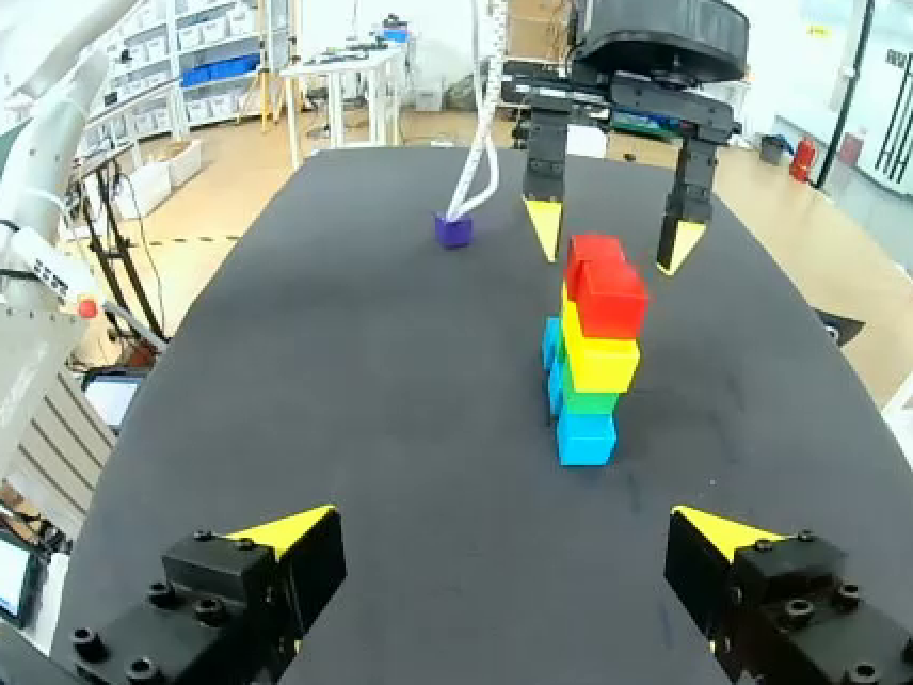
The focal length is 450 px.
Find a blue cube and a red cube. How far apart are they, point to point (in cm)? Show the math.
Blue cube: pixel (585, 436), depth ≈ 26.9 cm
Red cube: pixel (615, 301), depth ≈ 22.6 cm
Gap across the image ≈ 7.7 cm
Depth gap = 26.9 - 22.6 = 4.3 cm
Distance = √(gap across the image² + depth gap²) = √(7.7² + 4.3²) = 8.8 cm
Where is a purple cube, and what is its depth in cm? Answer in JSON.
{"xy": [453, 233], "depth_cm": 45.0}
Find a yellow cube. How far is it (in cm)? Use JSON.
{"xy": [600, 361], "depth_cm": 23.8}
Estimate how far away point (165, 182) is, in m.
2.081
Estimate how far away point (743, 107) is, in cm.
383.4
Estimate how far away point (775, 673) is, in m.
0.049
